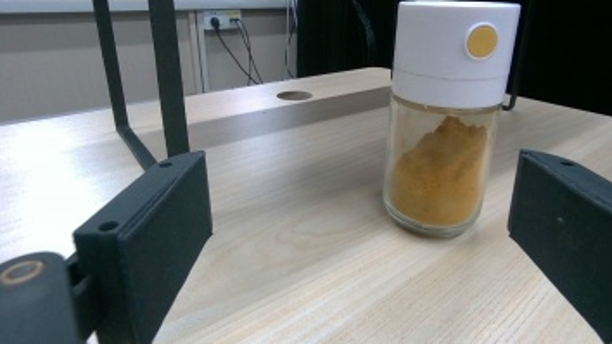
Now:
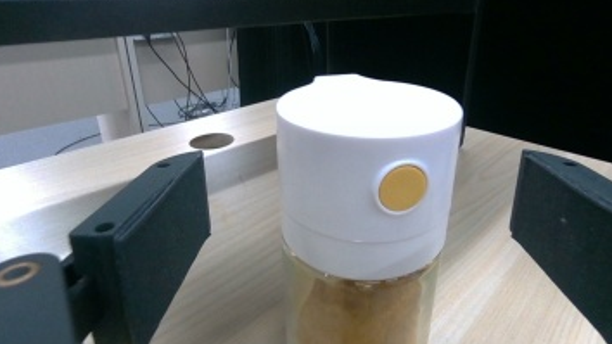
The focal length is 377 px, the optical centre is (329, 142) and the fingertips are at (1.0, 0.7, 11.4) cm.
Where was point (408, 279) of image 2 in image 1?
[481, 112]
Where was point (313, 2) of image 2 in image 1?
out of view
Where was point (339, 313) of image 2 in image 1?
[432, 135]
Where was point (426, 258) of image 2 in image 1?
[492, 100]
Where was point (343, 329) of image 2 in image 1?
[433, 148]
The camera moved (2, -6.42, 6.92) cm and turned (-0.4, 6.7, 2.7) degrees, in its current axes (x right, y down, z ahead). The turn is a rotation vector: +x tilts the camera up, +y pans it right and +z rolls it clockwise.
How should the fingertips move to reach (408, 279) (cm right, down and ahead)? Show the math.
Same point in image 1: (481, 112)
Lens distortion: small
Corrected for the turn = (481, 112) rotated by (0.4, -6.7, -2.7) degrees = (430, 105)
Disparity in y = 105 − 279 = -174 px
Pixels from centre = 105 − 142 = -37 px
Depth = (focal length × move down − pixels from centre × move ahead) ÷ disparity = (377 × (-6.42) − (-37) × 6.92) ÷ (-174) = (-2420.34 − (-256.04)) ÷ (-174) = -2164.3 ÷ (-174) = 12.4 cm
Right of the camera = (x − centre x) × depth ÷ focal length = (408 − 329) × 12.4 ÷ 377 = 2.6 cm
Down from the camera = (y − centre y) × depth ÷ focal length = (279 − 142) × 12.4 ÷ 377 = 4.5 cm
Offset = (right, down, depth) − fingertips = (2.6, 4.5, 12.4) − (1.0, 0.7, 11.4) = (1.6, 3.8, 1.0) cm
Between the fingers? no
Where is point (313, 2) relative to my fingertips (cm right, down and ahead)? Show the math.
Same point in image 1: out of view, so can't triangulate
Estimated depth ≈ 24.4 cm
Right of the camera = (x − centre x) × depth ÷ focal length = (313 − 329) × 24.4 ÷ 377 = -1.0 cm
Down from the camera = (y − centre y) × depth ÷ focal length = (2 − 142) × 24.4 ÷ 377 = -9.1 cm
Offset = (right, down, depth) − fingertips = (-1.0, -9.1, 24.4) − (1.0, 0.7, 11.4) = (-2.0, -9.8, 13.0) cm
Between the fingers? no
